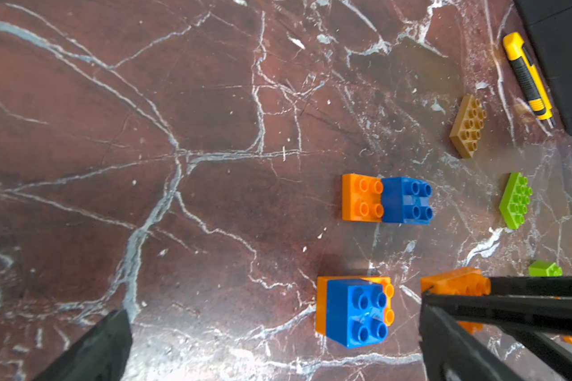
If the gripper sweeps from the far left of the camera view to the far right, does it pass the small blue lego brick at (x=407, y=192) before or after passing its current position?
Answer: after
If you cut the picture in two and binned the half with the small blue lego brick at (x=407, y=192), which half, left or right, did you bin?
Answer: right
